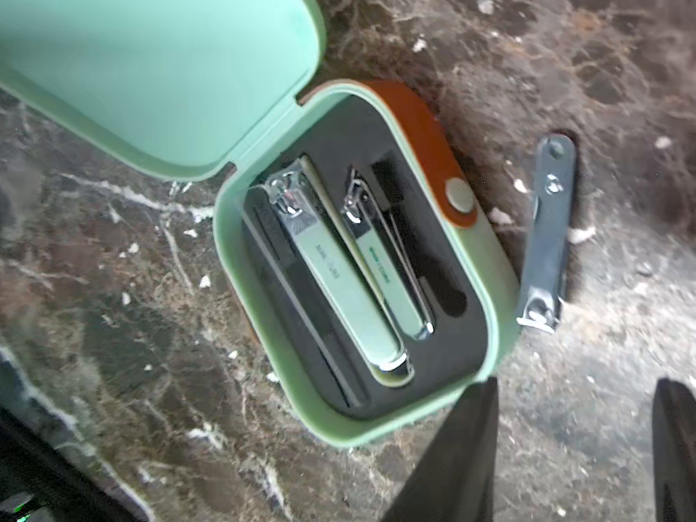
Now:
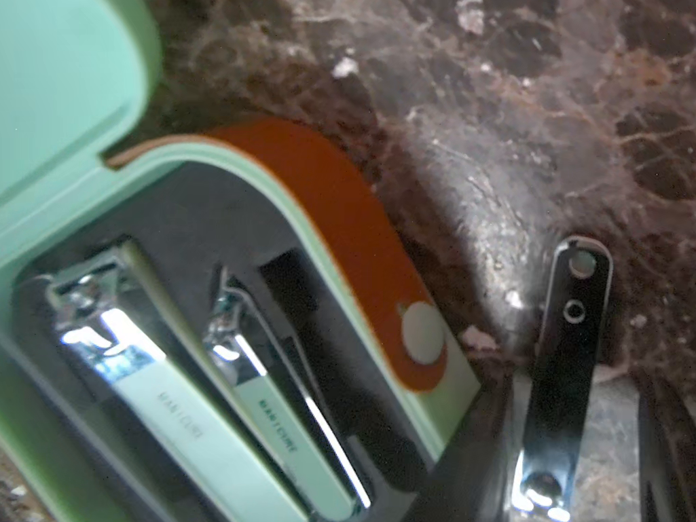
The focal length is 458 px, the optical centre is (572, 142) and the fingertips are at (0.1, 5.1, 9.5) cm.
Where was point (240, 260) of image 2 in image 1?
[362, 162]
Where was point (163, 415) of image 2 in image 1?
[319, 261]
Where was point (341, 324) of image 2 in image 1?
[417, 202]
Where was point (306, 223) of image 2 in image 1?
[396, 124]
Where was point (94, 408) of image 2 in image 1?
[283, 262]
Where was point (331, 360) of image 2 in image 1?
[411, 235]
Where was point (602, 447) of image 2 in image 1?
[583, 296]
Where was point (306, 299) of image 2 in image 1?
[397, 192]
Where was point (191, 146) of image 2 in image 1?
[339, 86]
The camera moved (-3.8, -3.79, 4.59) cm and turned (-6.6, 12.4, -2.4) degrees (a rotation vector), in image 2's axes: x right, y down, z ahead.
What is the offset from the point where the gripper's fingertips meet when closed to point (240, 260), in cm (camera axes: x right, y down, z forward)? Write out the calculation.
Same point in image 1: (362, 162)
Lens distortion: small
Corrected for the turn = (362, 162) rotated by (6.6, -12.4, 2.4) degrees = (226, 96)
Disparity in y = 96 − 260 = -164 px
Pixels from centre = 96 − 142 = -46 px
Depth = (focal length × move down − pixels from centre × move ahead) / disparity = (458 × (-3.79) − (-46) × 4.59) / (-164) = (-1735.82 − (-211.14)) / (-164) = -1524.68 / (-164) = 9.3 cm
Right of the camera ≈ -6.8 cm
Down from the camera ≈ 2.2 cm
Offset = (right, down, depth) − fingertips = (-6.8, 2.2, 9.3) − (0.1, 5.1, 9.5) = (-6.9, -2.9, -0.2) cm
Between the fingers? no
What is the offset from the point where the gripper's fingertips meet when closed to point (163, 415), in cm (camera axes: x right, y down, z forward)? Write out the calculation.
Same point in image 1: (319, 261)
Lens distortion: small
Corrected for the turn = (319, 261) rotated by (6.6, -12.4, 2.4) degrees = (173, 206)
Disparity in y = 206 − 415 = -209 px
Pixels from centre = 206 − 142 = 64 px
Depth = (focal length × move down − pixels from centre × move ahead) / disparity = (458 × (-3.79) − 64 × 4.59) / (-209) = (-1735.82 − 293.76) / (-209) = -2029.58 / (-209) = 9.7 cm
Right of the camera ≈ -8.7 cm
Down from the camera ≈ 5.4 cm
Offset = (right, down, depth) − fingertips = (-8.7, 5.4, 9.7) − (0.1, 5.1, 9.5) = (-8.8, 0.3, 0.2) cm
Between the fingers? no
